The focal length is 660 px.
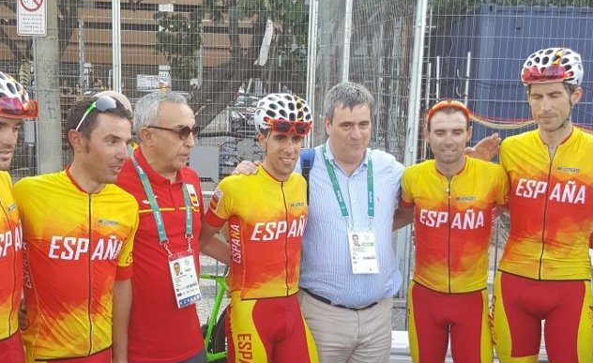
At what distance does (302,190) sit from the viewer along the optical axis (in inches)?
155

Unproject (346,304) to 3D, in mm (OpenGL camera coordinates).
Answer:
(294, -720, -3892)

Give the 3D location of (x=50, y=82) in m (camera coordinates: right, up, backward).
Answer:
(-2.71, 1.09, -7.28)

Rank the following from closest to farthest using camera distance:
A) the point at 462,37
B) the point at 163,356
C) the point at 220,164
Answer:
the point at 163,356, the point at 462,37, the point at 220,164

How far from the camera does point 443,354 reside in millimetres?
4150

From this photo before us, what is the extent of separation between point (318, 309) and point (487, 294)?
1095 mm

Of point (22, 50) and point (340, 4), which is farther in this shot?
point (22, 50)

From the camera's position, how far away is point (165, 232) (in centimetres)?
345

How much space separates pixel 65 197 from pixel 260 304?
4.08 ft

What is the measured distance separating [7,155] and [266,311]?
1.62m

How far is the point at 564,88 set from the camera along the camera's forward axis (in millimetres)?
3936

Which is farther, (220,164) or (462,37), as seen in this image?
(220,164)

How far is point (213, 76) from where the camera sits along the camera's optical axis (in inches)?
314

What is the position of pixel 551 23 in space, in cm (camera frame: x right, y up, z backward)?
(283, 175, -745)

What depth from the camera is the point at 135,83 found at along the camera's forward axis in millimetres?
7845

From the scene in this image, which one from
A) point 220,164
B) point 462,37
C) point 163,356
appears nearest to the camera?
point 163,356

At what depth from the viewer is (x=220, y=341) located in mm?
5394

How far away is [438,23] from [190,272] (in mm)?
4182

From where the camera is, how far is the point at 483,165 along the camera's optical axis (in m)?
4.13

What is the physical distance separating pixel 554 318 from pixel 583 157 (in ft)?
3.20

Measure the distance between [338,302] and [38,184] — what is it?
1.80 meters

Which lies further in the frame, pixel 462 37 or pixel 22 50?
pixel 22 50

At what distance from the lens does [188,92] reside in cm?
813
